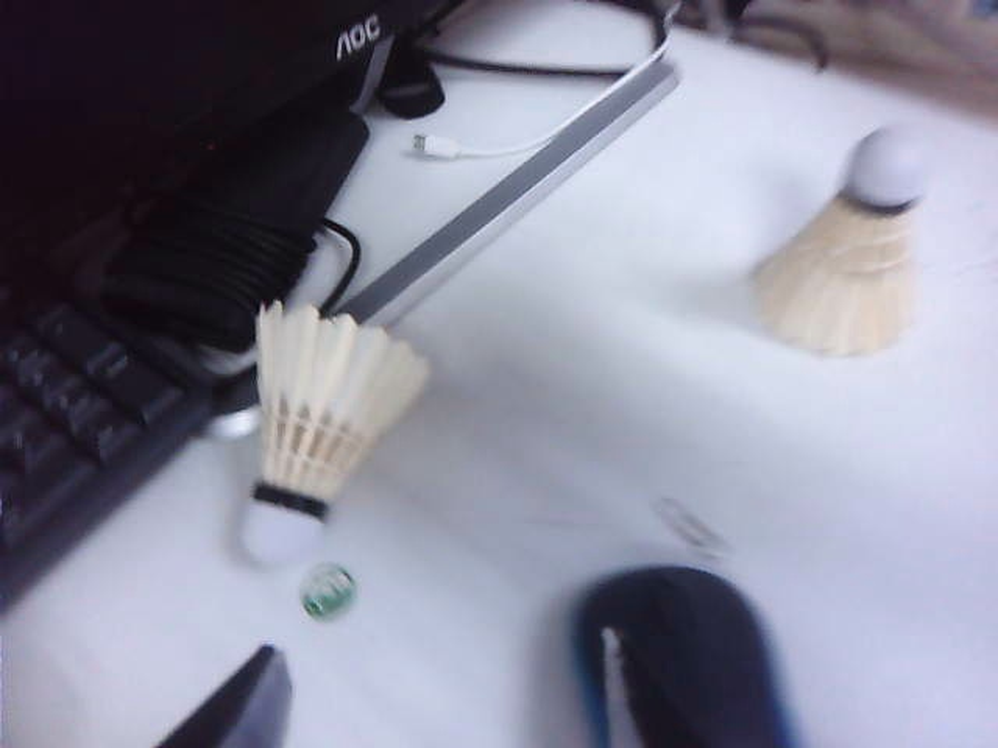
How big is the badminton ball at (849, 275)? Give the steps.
True size ~ 7.5 cm
Endpoints: (796, 344), (924, 182)
Size in pixels = sqrt((924 - 796)**2 + (344 - 182)**2) = 206 px
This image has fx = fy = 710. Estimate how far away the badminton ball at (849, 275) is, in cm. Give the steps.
Depth = focal length * true size / size in pixels = 710 * 7.5 / 206 = 25.8 cm
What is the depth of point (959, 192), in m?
0.341
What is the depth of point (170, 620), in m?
0.245
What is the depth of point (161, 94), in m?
0.242
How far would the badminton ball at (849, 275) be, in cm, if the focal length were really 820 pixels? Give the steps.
Depth = focal length * true size / size in pixels = 820 * 7.5 / 206 = 29.9 cm
